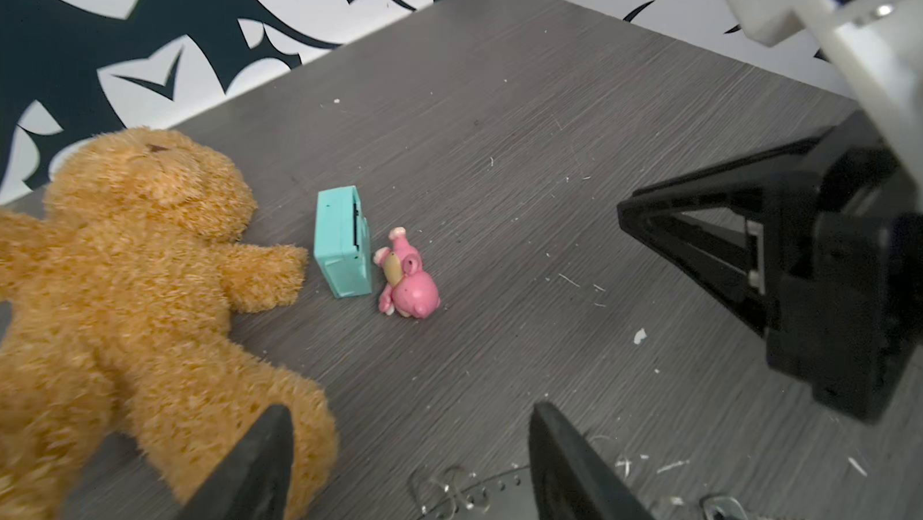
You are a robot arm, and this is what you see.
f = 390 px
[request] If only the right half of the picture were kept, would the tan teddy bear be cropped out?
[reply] yes
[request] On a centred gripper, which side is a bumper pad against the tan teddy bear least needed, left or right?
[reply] right
